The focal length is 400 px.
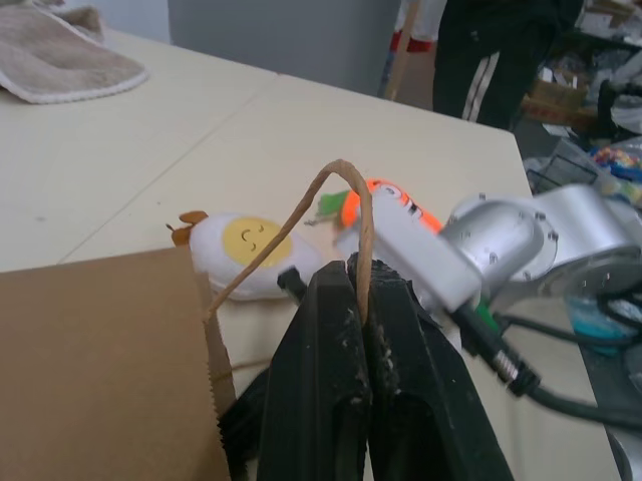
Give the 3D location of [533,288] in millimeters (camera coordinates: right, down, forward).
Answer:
(117, 25, 217)

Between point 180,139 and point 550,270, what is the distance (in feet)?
1.240

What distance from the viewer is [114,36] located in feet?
2.056

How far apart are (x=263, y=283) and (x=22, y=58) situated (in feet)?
1.379

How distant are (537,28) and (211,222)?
90.7cm

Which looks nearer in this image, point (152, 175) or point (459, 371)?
point (459, 371)

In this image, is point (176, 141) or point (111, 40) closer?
point (176, 141)

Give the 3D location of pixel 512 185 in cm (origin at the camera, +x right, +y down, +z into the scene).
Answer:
(24.0, -7.2, 49.4)

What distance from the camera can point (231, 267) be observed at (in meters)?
0.264

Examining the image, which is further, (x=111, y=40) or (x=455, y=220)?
(x=111, y=40)

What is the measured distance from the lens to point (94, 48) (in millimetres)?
519

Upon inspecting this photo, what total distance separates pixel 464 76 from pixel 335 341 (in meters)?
1.010

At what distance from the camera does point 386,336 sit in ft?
0.206

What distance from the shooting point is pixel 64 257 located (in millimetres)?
282

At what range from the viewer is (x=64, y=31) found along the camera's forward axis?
505mm

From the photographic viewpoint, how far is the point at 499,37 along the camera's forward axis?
0.865 meters

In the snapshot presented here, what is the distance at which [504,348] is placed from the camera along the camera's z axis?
153mm

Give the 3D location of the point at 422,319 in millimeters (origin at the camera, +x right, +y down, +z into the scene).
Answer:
(18, 13, 69)

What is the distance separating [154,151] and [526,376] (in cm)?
38.6

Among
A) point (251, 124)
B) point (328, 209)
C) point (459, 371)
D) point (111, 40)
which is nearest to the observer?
point (459, 371)

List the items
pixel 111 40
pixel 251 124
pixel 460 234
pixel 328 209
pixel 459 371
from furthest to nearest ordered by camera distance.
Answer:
pixel 111 40 > pixel 251 124 > pixel 328 209 > pixel 460 234 > pixel 459 371

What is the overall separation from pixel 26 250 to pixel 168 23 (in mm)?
804

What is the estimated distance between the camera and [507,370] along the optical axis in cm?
14.8
